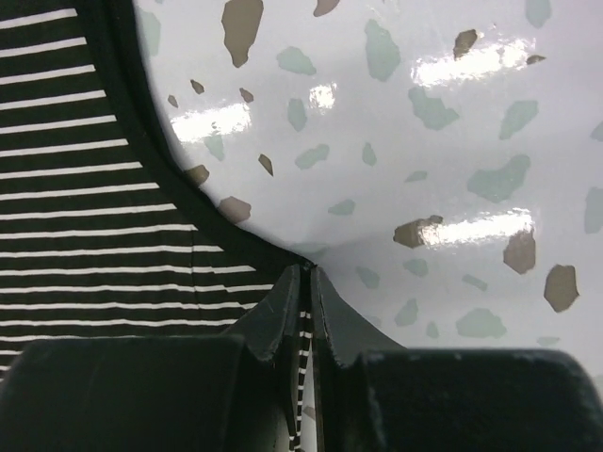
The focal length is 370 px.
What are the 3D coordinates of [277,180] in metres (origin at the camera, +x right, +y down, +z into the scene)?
(-0.013, -0.021, 0.149)

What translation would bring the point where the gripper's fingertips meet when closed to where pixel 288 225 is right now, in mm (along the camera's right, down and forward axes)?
(-7, -21, 5)

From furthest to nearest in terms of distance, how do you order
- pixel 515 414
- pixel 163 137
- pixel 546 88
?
pixel 163 137 → pixel 546 88 → pixel 515 414

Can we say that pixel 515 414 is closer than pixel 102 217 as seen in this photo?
Yes

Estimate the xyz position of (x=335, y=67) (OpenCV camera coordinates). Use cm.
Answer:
(1.0, -5.9, 13.2)

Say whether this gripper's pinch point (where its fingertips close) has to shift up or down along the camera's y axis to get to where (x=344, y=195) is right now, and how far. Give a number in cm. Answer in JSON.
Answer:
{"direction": "up", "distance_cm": 3.2}

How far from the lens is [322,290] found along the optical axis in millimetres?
113

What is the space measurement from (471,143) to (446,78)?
2.5cm

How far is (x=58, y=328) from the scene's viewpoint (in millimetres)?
185

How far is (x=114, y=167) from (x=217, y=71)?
6.0 cm

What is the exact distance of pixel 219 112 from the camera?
0.14 m

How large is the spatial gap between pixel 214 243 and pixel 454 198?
0.10m

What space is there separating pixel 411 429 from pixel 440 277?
0.13m

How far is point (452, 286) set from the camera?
152 mm

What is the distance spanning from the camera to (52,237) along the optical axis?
0.17 meters

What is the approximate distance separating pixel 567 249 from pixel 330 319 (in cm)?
10.7

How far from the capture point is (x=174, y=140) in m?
0.15

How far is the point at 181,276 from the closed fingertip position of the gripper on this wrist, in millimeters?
58

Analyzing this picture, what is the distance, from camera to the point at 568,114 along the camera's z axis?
12.6 centimetres

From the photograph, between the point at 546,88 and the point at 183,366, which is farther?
the point at 546,88

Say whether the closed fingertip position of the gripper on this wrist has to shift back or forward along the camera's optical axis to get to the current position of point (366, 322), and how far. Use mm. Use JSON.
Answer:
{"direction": "back", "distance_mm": 60}

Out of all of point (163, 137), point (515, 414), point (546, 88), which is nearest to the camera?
point (515, 414)

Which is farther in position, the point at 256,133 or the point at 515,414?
the point at 256,133

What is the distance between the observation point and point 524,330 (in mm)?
153

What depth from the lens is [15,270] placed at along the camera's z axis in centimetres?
17.8

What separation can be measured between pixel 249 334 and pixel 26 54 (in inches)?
5.87

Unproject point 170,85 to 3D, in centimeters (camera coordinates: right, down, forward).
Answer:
(-5.4, -5.7, 14.3)
